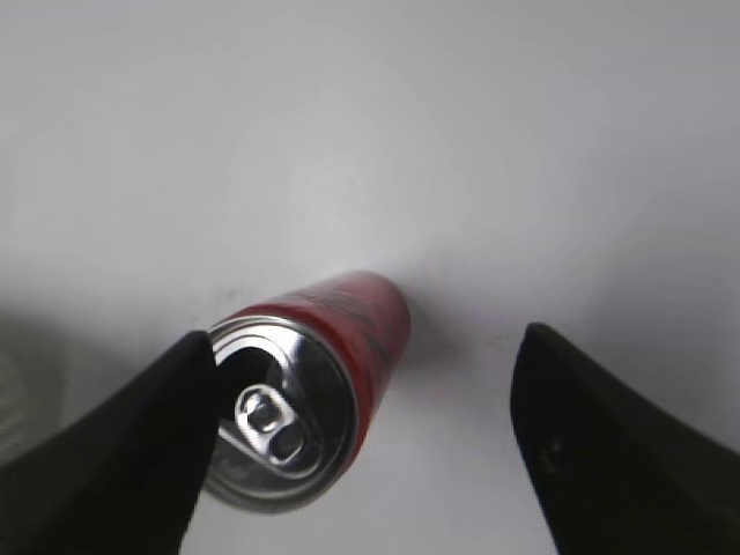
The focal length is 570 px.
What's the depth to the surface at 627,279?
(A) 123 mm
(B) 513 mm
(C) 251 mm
C
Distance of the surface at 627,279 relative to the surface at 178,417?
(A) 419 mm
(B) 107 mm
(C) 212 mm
C
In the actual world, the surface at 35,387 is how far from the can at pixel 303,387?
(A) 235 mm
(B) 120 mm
A
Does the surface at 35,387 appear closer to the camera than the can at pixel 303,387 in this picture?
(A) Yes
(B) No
B
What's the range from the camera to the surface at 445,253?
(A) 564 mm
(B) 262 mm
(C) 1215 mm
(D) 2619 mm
B
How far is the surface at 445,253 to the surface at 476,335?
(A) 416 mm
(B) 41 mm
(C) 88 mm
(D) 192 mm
B
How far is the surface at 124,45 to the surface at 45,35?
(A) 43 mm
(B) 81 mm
A
